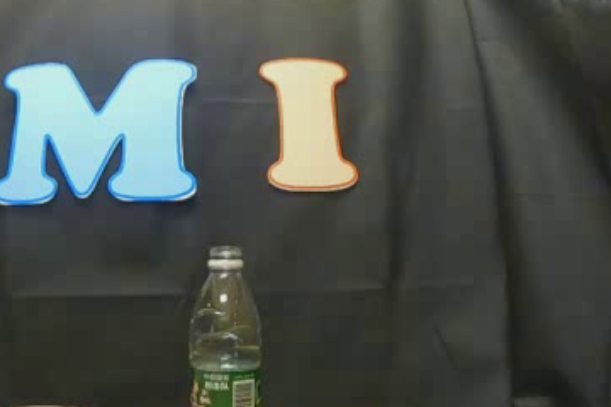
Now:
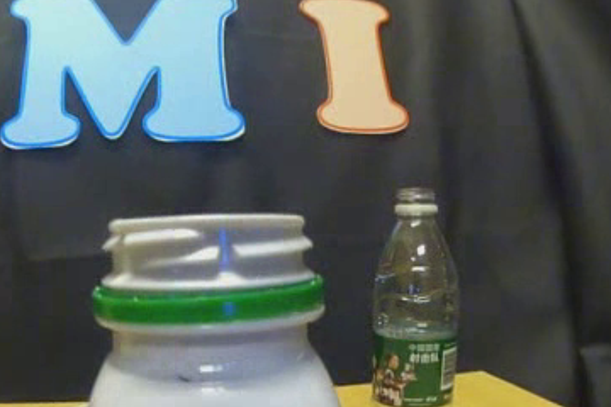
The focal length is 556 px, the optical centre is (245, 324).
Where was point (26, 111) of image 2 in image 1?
[14, 172]
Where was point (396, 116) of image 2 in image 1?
[344, 173]
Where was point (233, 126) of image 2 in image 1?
[186, 186]
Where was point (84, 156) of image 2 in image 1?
[59, 212]
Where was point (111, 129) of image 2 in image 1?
[81, 189]
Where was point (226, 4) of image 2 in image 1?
[188, 73]
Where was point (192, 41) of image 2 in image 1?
[155, 109]
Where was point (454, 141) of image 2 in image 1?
[403, 196]
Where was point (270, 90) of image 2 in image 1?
[224, 152]
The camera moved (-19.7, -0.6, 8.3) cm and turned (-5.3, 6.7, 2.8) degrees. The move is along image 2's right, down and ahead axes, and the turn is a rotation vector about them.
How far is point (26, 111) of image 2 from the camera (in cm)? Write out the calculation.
Same point in image 1: (14, 172)
Lens distortion: too large to triangulate
Estimated depth ≈ 71.8 cm
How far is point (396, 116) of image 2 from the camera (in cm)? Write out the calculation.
Same point in image 1: (344, 173)
Lens distortion: too large to triangulate
Estimated depth ≈ 82.4 cm
